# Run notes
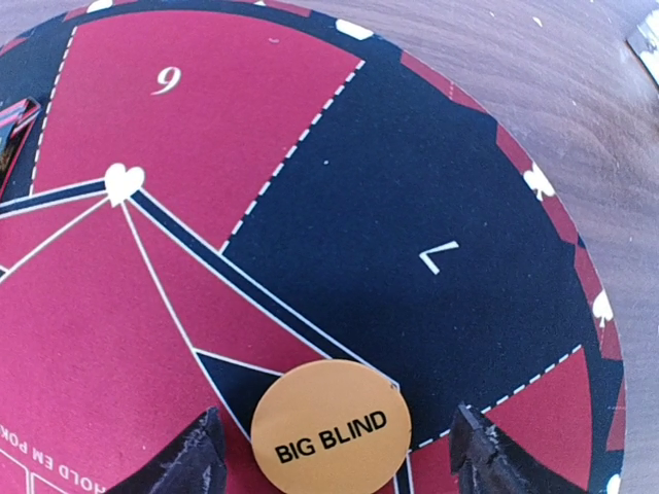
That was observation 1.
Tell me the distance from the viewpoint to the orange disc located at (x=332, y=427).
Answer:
Roughly 94 millimetres.
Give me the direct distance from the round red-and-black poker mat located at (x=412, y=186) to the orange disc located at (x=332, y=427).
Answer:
Roughly 80 millimetres.
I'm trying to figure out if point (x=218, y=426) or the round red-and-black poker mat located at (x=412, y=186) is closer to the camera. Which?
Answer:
Point (x=218, y=426).
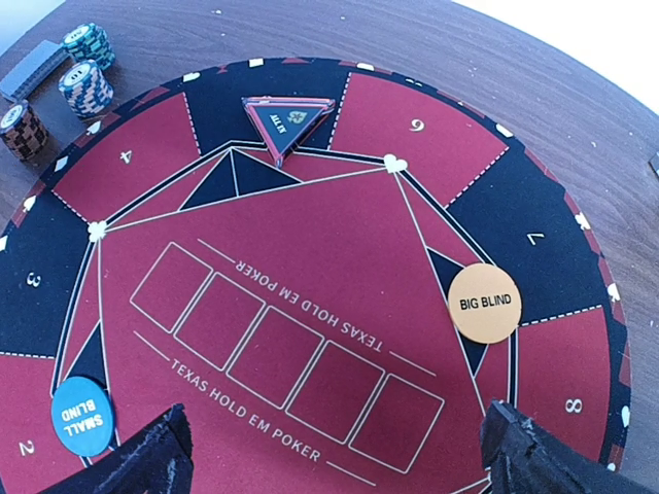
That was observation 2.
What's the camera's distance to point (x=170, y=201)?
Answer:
Roughly 211 millimetres.
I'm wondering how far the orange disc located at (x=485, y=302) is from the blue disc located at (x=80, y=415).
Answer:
Roughly 248 millimetres.
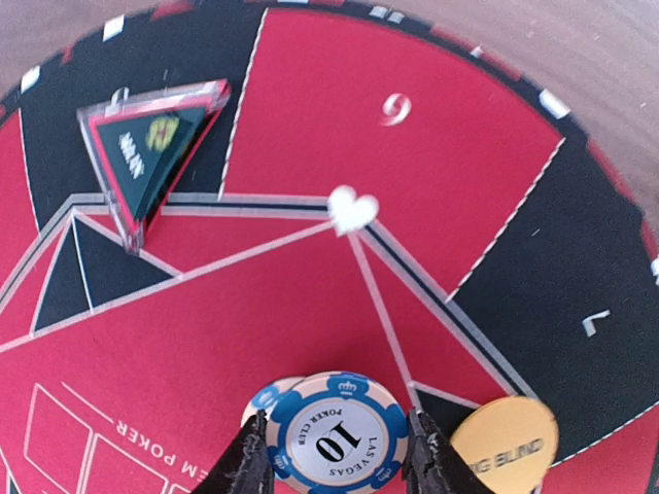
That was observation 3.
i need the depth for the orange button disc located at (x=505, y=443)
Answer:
Roughly 103 millimetres.
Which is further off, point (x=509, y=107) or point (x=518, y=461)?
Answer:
Point (x=509, y=107).
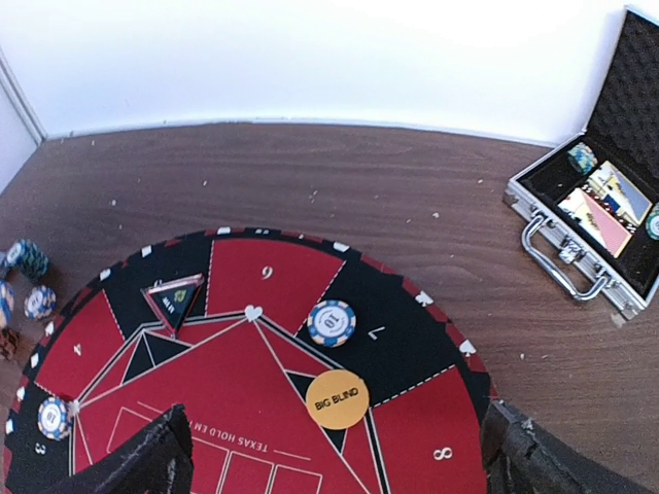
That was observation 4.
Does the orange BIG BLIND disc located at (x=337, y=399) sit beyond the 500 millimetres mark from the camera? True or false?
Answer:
False.
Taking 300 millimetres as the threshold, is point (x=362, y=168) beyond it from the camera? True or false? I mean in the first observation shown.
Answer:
False.
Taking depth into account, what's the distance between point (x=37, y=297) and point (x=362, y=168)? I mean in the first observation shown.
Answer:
Roughly 127 millimetres.
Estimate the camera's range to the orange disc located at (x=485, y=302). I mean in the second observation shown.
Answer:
Roughly 190 millimetres.
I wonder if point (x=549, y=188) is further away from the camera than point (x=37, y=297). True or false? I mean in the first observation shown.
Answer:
True.
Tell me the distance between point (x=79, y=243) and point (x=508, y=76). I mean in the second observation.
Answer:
Roughly 394 millimetres.
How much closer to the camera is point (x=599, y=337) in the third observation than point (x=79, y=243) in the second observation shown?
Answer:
82 millimetres.
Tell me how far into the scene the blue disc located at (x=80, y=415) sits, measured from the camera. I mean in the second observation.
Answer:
Roughly 149 millimetres.
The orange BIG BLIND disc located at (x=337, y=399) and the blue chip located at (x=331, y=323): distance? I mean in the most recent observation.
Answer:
Roughly 64 millimetres.
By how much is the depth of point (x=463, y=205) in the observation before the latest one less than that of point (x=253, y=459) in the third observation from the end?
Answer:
34 millimetres.
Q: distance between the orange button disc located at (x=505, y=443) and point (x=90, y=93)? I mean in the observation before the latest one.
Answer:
Roughly 227 millimetres.
